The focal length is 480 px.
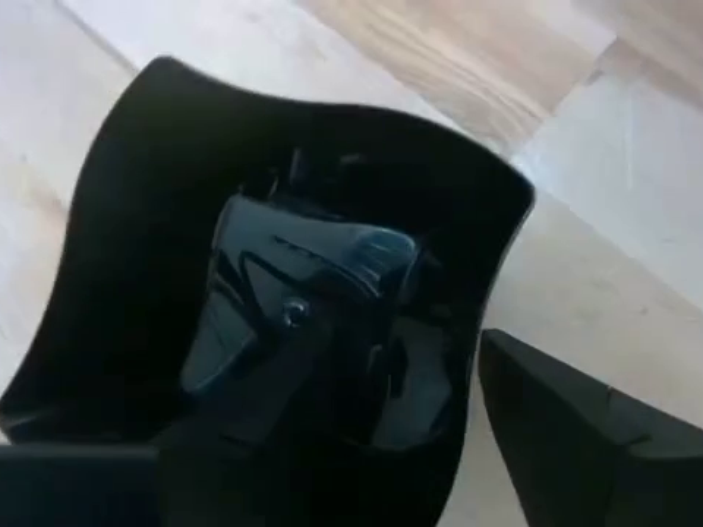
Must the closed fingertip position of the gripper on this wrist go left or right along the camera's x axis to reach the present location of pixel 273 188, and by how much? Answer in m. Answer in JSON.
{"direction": "left", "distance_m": 0.032}

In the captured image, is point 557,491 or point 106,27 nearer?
point 557,491

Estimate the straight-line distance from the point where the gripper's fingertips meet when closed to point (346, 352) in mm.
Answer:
14

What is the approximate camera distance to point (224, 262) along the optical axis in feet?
0.39

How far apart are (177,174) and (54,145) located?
0.05 meters

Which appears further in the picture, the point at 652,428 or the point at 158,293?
the point at 158,293

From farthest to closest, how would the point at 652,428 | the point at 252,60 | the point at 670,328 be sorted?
the point at 252,60
the point at 670,328
the point at 652,428

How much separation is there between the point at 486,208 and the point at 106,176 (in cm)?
9.6

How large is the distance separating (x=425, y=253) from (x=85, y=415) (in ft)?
0.28

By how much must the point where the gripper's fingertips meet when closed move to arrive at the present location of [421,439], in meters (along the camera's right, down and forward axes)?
(0.005, 0.023, 0.003)

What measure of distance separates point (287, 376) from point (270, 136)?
0.227 ft

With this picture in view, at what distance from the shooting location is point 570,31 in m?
0.12

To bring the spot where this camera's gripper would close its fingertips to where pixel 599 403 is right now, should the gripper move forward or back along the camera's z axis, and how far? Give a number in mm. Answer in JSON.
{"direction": "back", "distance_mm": 40}

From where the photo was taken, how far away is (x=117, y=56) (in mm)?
139

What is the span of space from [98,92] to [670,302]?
0.530 ft

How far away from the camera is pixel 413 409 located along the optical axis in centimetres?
11.2

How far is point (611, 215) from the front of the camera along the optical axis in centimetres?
11.2

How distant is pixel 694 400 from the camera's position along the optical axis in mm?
105

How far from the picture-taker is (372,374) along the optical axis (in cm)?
11.2

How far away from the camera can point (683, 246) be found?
0.11 meters

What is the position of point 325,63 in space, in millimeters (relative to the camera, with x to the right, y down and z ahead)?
(-7, -54, 128)

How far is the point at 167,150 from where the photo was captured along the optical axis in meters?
0.12

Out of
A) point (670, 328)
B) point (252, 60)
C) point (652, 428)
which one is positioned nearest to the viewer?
point (652, 428)

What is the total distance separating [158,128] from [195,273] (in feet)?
0.13

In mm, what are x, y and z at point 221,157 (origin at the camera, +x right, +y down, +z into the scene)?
(-34, -28, 124)

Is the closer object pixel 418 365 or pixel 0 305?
pixel 418 365

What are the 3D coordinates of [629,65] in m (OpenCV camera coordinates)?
(0.067, -0.048, 0.114)
